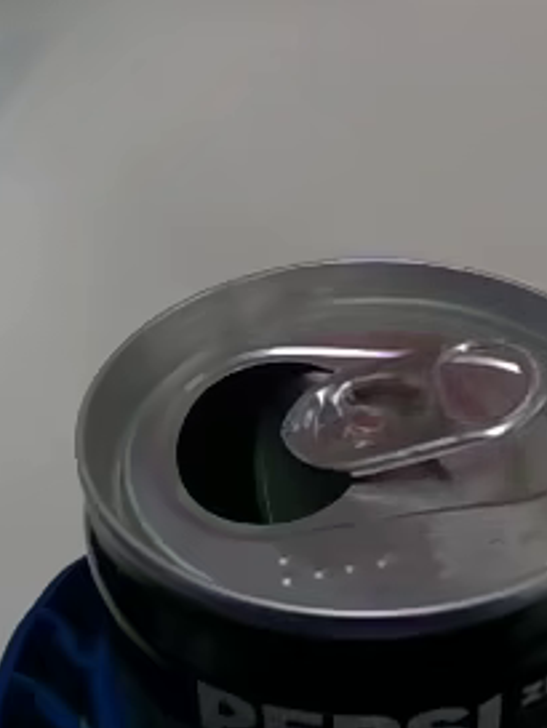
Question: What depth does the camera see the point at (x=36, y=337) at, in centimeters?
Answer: 25.7 centimeters

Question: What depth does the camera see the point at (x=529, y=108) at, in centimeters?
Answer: 29.0 centimeters

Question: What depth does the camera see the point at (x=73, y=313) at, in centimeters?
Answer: 26.0 centimeters

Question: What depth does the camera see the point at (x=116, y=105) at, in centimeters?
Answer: 31.8 centimeters

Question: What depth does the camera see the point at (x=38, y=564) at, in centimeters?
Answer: 21.5 centimeters

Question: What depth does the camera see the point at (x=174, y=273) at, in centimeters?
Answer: 26.4 centimeters

